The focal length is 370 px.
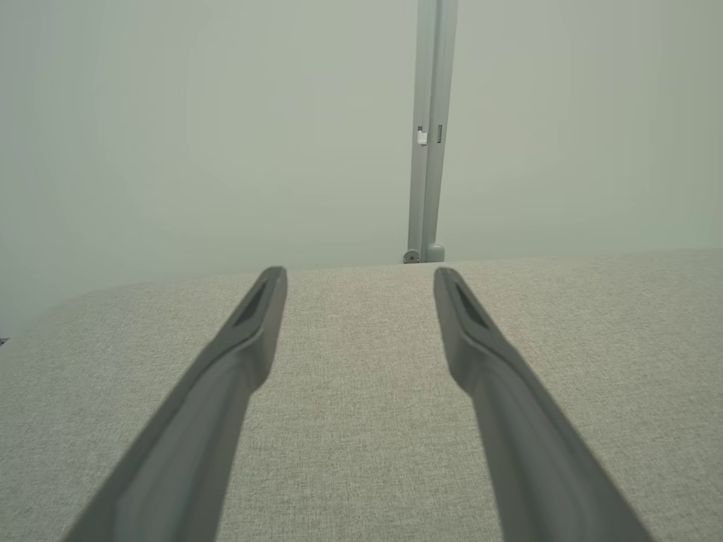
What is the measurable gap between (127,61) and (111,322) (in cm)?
47.2

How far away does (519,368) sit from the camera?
3.00 inches

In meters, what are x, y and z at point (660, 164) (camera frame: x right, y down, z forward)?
(0.658, -0.234, 0.795)

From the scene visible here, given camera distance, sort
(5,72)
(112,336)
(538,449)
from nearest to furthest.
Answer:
1. (538,449)
2. (112,336)
3. (5,72)

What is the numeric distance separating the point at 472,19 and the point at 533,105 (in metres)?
0.20

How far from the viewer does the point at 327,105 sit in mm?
660

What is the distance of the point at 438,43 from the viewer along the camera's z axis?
0.64 meters

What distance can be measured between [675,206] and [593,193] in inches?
8.76

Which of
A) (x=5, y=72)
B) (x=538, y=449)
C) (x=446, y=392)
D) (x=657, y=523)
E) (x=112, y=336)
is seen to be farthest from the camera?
(x=5, y=72)

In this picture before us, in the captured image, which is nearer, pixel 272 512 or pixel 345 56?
pixel 272 512

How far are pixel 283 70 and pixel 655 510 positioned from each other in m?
0.71

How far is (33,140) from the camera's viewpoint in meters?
0.62

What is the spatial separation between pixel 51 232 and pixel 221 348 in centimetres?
87.8

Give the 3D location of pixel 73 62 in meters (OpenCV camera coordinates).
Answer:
(-0.487, -0.354, 0.574)

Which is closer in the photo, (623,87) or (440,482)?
(440,482)

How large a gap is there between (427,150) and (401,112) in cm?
9.4

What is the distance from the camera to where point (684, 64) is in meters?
0.70

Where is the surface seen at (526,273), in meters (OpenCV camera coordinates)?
(0.212, 0.003, 0.474)

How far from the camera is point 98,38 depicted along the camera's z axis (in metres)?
0.56

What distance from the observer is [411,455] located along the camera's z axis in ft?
0.83

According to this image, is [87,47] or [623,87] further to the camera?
[623,87]

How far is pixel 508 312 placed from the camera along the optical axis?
0.39 meters

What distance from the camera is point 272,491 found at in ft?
0.76
